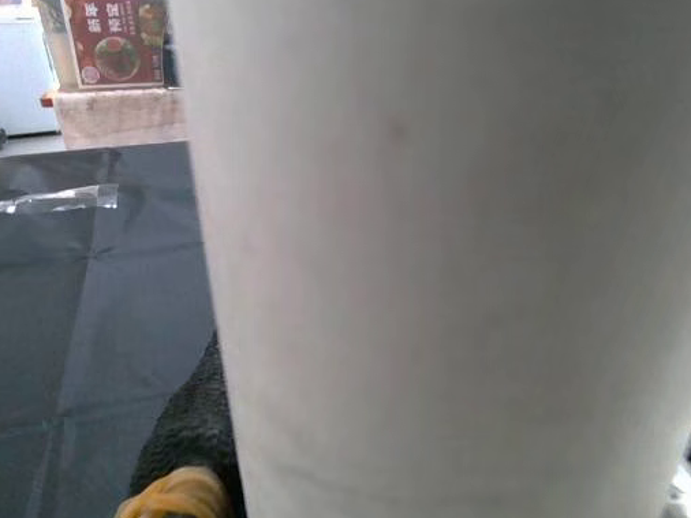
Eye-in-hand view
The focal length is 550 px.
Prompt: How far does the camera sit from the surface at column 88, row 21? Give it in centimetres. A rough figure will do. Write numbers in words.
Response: one hundred thirteen centimetres

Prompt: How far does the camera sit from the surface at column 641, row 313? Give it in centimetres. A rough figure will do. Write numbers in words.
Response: five centimetres

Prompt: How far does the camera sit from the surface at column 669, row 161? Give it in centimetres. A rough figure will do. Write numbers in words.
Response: four centimetres

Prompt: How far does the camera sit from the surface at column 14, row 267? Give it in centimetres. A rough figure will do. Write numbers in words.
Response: forty-eight centimetres

